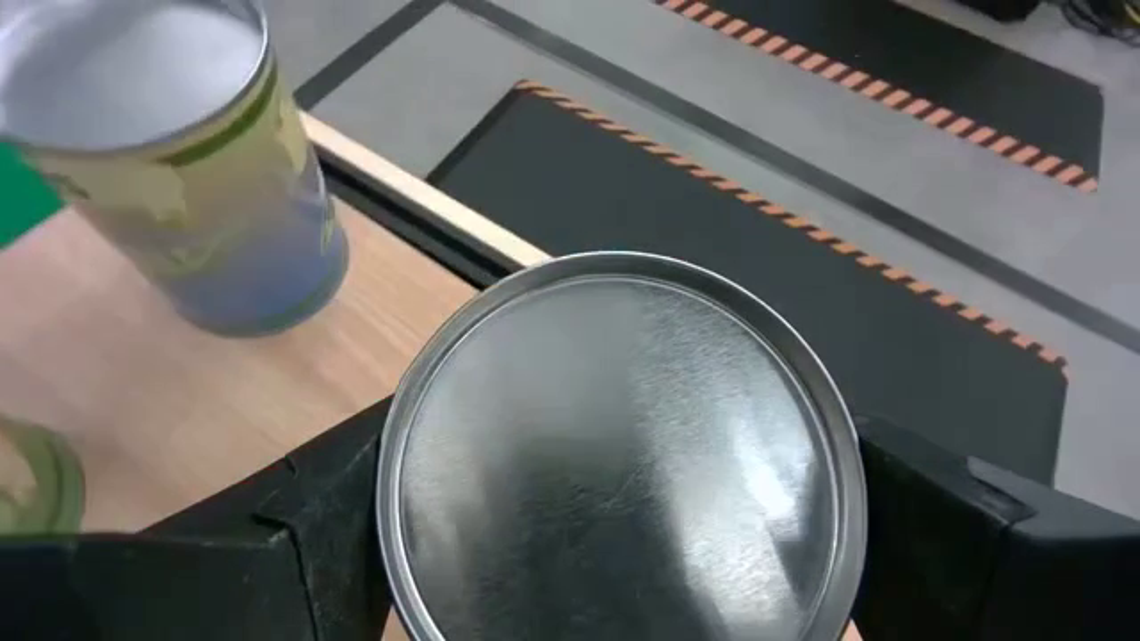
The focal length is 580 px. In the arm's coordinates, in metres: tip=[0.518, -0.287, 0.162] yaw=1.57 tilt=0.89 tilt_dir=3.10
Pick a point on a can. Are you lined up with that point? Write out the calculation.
Can: pixel (622, 453)
Spot straight below the gripper: (627, 413)
Gap right in the picture: about -0.003 m
Gap up in the picture: about -0.014 m
Picture right, in the arm's axes = (cos(yaw), sin(yaw)) = (cos(1.57), sin(1.57)) = (0.001, 1.000)
Picture up, in the arm's axes = (-sin(yaw), cos(yaw)) = (-1.000, 0.001)
Move = gap right * picture right + gap up * picture up = -0.003 * (0.001, 1.000) + (-0.014) * (-1.000, 0.001) = (0.014, -0.003) m
New position = tip + move = (0.518, -0.287) + (0.014, -0.003) = (0.532, -0.290) m
Length of the move = sqrt(0.014^2 + (-0.003)^2) = 0.014 m
Lined up (within 0.02 m)? 0.014 < 0.02, so yes
